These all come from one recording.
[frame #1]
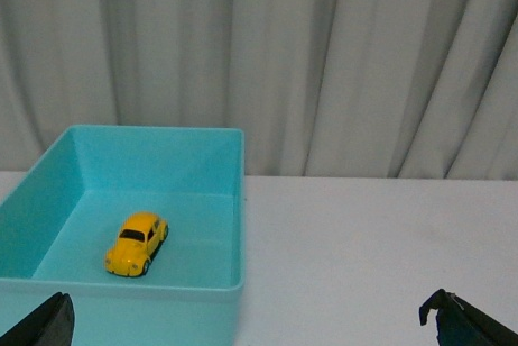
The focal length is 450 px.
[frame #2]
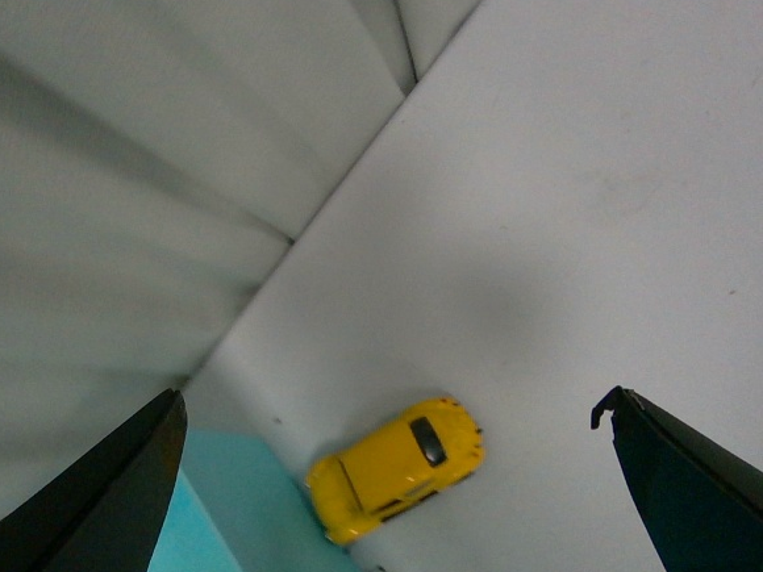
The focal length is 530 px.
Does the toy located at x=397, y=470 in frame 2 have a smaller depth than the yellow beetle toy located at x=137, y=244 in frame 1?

Yes.

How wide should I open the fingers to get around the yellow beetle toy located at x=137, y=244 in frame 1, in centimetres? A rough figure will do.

Approximately 4 centimetres.

